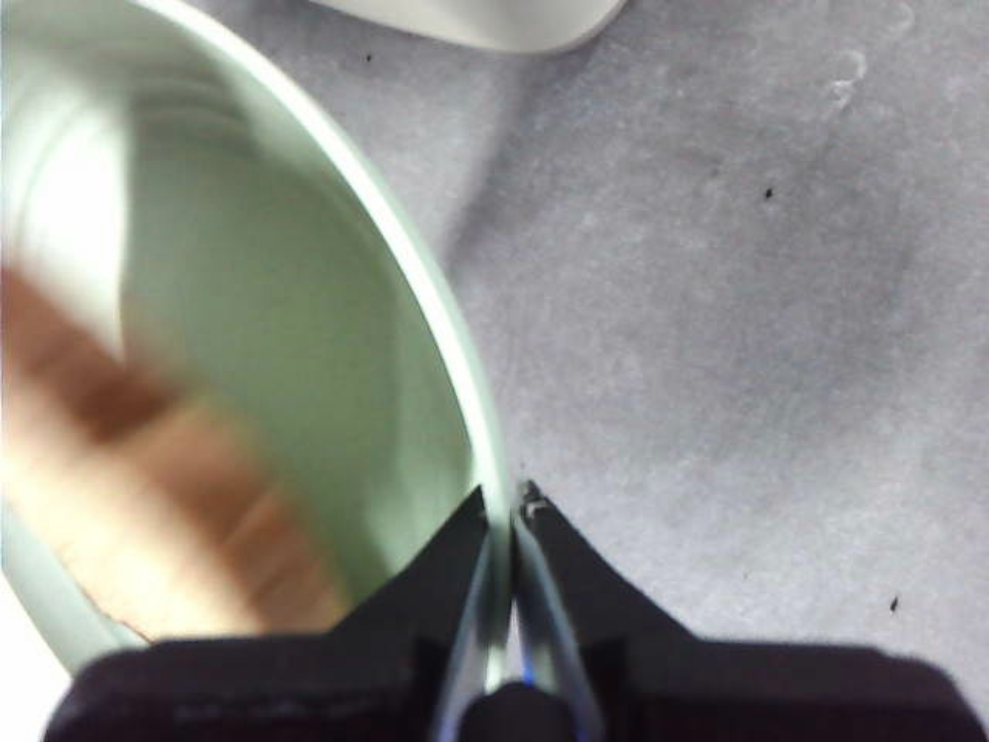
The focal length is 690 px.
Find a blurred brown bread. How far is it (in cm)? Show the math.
Position in the image: (138, 464)
Edge pixels: (51, 548), (211, 409)
Size in the image = √((211 − 51)² + (548 − 409)²) = 212 px
Physical size ≈ 5.4 cm
Depth = focal length × physical size / size in the image = 690 × 5.4 / 212 = 17.6 cm
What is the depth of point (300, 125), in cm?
15.0
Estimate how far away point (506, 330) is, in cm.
33.1
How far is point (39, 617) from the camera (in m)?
0.200
